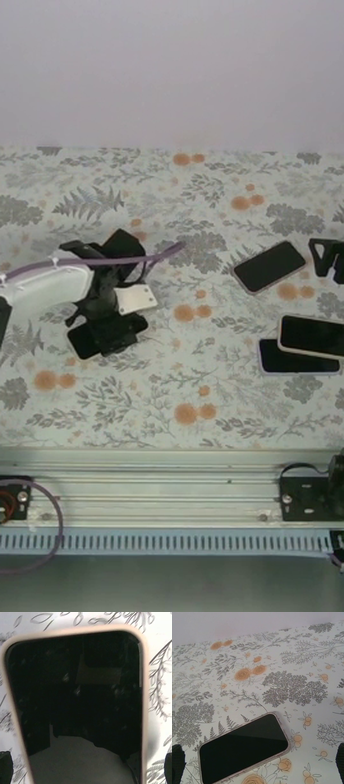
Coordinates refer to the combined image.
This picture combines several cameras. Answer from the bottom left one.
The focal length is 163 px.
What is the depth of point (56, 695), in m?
0.099
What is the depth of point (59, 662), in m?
0.092
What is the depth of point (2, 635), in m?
0.090
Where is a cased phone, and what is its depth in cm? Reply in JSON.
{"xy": [76, 706], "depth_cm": 10.0}
